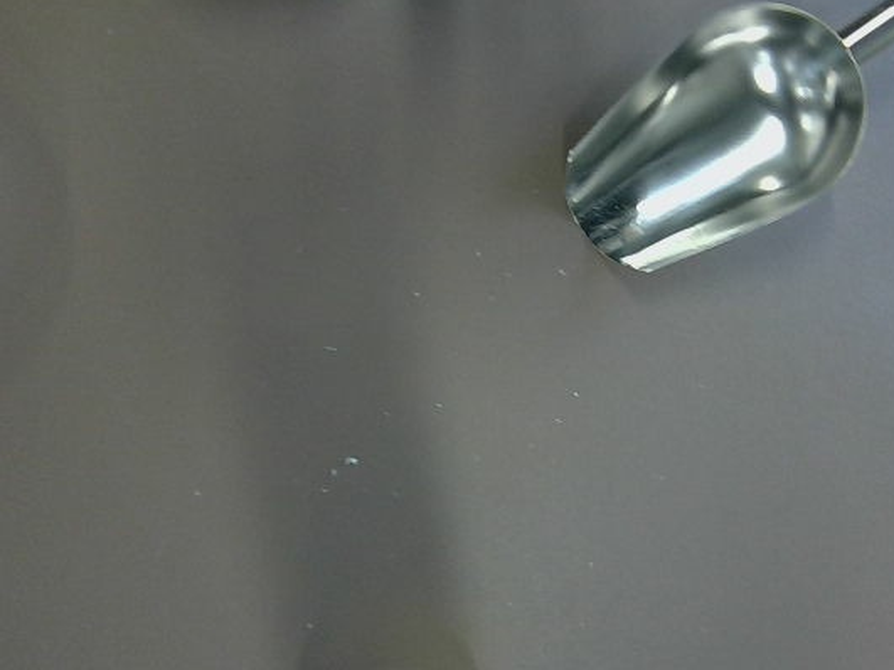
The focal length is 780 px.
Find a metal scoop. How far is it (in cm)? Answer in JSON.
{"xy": [738, 130], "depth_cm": 37.3}
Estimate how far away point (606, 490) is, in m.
0.397
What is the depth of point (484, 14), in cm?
40.0
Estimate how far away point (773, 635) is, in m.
0.398
